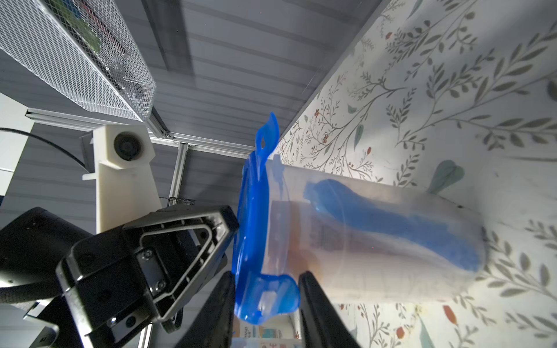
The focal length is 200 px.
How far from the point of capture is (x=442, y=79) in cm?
16.1

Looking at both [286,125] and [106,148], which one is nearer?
[106,148]

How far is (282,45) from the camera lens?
365mm

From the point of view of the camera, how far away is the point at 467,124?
139 mm

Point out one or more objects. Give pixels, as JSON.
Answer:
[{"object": "dark label", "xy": [325, 238]}, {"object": "blue toothbrush", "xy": [392, 222]}]

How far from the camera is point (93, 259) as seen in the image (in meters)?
0.115

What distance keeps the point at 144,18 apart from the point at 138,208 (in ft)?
1.151

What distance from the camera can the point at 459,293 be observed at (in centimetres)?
12.9

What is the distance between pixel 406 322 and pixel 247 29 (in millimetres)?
422

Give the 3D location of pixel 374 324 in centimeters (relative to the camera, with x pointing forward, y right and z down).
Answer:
(19.4, 10.5, 14.3)

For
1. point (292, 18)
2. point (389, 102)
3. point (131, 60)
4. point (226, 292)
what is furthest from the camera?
point (131, 60)

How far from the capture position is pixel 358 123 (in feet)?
0.866

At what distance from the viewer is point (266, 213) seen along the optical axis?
0.095 meters

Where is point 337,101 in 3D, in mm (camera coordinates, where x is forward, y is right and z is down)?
(326, 113, -108)

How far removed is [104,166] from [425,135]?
0.847ft

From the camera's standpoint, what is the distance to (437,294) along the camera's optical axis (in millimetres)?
125

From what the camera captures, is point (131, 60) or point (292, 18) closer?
point (292, 18)

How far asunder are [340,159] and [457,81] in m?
0.157
